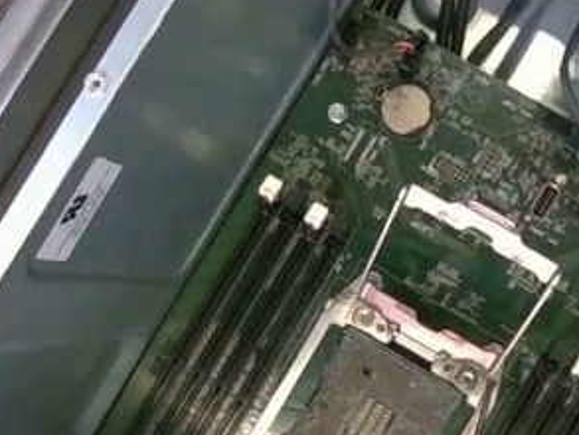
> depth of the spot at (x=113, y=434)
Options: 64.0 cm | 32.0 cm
32.0 cm
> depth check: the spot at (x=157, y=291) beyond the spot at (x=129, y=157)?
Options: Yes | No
Yes
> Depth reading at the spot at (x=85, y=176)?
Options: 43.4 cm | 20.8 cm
20.8 cm
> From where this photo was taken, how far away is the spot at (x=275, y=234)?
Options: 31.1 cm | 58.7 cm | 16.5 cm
31.1 cm
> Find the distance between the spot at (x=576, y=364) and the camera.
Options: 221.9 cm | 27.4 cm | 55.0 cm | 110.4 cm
27.4 cm
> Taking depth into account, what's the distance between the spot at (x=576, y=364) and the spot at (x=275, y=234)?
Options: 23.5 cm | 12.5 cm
12.5 cm
